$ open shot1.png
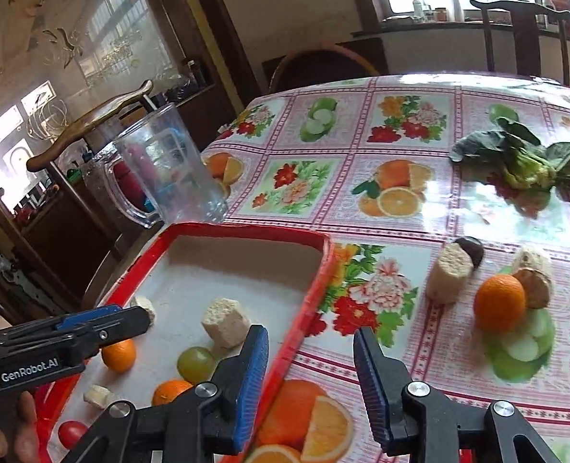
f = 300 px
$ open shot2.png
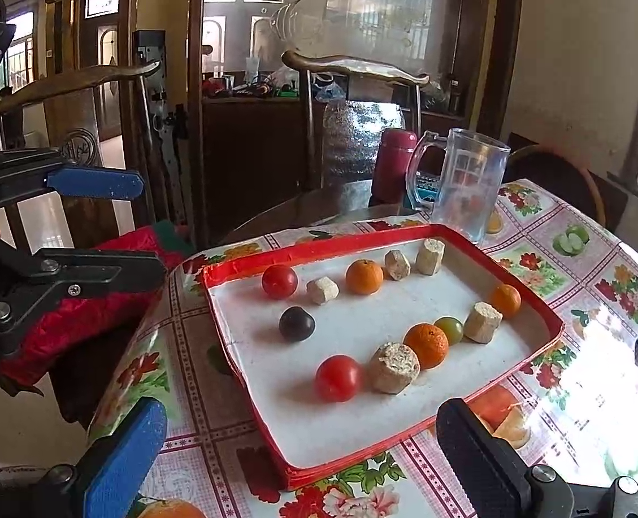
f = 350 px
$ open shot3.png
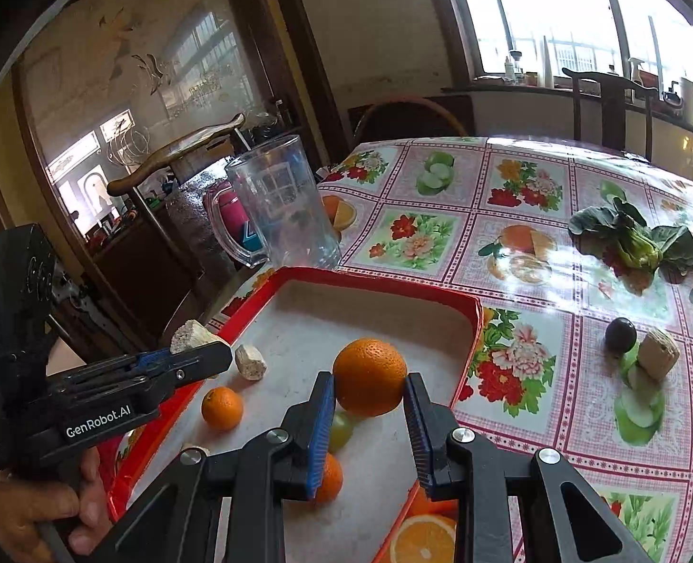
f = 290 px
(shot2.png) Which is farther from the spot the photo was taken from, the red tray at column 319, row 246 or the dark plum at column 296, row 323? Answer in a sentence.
I'd go with the red tray.
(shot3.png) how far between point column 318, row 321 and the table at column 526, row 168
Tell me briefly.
~33 cm
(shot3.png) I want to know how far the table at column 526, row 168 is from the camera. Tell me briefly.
31 cm from the camera.
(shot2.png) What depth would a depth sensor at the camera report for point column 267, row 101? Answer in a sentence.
Its depth is about 118 cm.
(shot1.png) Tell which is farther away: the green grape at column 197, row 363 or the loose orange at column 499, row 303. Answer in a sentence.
That would be the green grape.
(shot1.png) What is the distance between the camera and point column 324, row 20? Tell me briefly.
132 cm.
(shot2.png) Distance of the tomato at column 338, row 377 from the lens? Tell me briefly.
Estimated at 21 cm.
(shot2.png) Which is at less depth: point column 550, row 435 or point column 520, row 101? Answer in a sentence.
The nearer one is point column 550, row 435.
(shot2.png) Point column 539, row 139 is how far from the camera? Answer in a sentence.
I'd say 153 cm.
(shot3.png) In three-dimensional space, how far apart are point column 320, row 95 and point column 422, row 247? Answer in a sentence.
It's about 160 cm.
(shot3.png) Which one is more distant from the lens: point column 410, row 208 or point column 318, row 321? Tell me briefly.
Point column 410, row 208, I'd say.
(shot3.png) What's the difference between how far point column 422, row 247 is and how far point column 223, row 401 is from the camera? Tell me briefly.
Roughly 12 cm.
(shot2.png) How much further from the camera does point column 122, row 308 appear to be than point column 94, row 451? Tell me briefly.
by 52 cm
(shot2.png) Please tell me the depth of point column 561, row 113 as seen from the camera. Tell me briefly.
Close to 136 cm.
